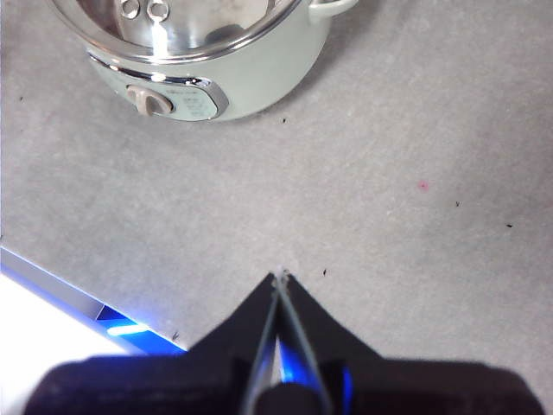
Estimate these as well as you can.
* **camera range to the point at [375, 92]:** 41cm
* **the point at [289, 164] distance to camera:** 41cm
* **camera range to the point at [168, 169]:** 42cm
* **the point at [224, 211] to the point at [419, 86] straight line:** 24cm
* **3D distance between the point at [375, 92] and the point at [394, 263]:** 18cm
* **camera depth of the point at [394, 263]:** 39cm
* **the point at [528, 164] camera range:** 39cm
